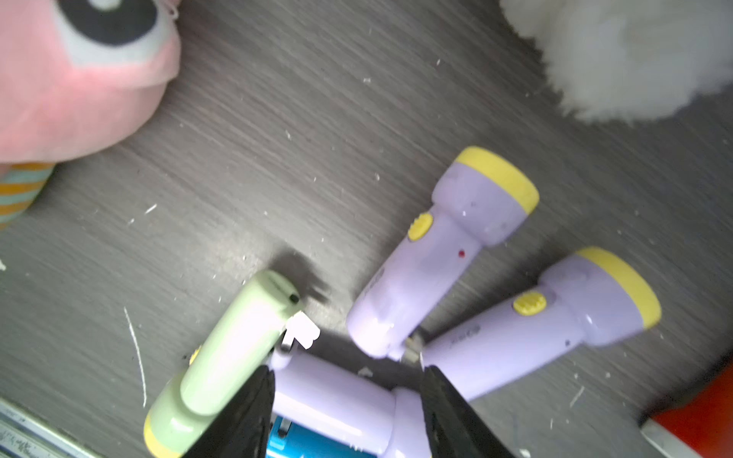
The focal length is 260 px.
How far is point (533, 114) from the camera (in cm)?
15.2
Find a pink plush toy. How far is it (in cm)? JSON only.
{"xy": [90, 56], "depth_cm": 9.3}
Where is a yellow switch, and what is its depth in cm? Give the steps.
Pixel: (423, 221)
Endpoints: (411, 240), (429, 213)
Apparent size = √((429 - 411)² + (240 - 213)²) = 32 px
Real size ≈ 1.7 cm
Distance = focal length × real size / apparent size = 260 × 1.7 / 32 = 13.8 cm
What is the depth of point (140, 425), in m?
0.208
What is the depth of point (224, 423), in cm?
6.7
